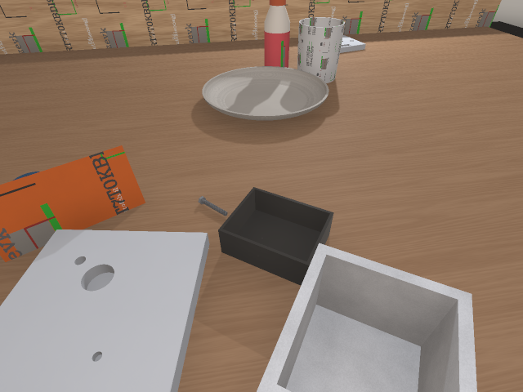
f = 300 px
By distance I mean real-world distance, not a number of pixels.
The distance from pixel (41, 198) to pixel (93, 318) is 131 mm.
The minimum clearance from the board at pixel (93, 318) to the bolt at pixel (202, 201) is 36 mm.
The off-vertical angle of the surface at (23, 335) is 90 degrees.
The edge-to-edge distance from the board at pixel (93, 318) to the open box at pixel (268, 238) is 13 mm.
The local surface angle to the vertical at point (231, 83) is 67 degrees.
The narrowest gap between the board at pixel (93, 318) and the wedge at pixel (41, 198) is 5 mm.
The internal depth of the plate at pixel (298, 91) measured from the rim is 20 mm.
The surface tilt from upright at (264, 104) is 90 degrees.
